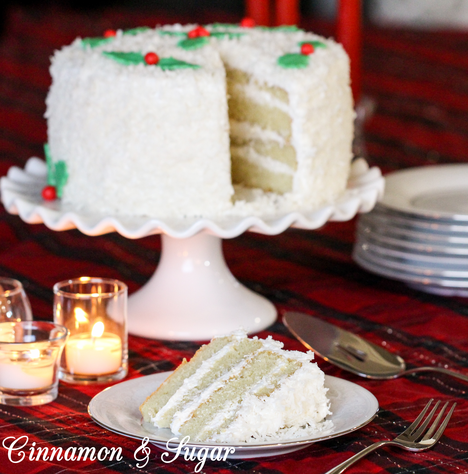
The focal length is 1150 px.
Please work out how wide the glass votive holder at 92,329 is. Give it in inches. Best guess: 2 in.
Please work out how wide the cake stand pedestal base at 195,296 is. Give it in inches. Best guess: 4 in.
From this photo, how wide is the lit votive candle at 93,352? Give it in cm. Just about 4 cm.
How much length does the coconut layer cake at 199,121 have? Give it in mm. I'd guess 225 mm.
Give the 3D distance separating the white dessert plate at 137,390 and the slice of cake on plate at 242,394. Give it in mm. About 72 mm.
